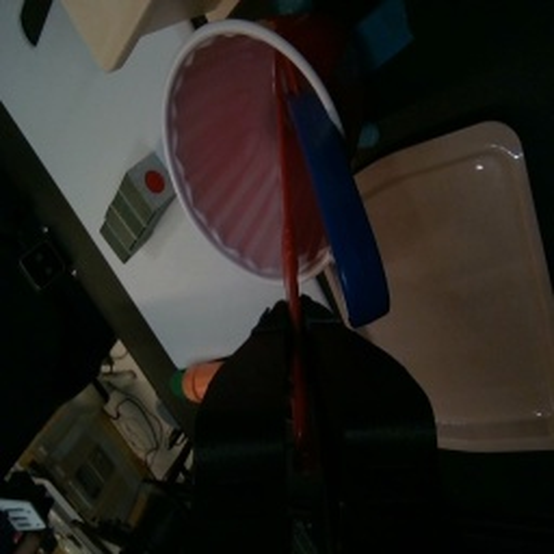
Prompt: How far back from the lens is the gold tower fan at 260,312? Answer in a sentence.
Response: I can't tell, because I don't see any gold tower fan.

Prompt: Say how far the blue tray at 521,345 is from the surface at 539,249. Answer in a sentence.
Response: There isn't a blue tray in this view.

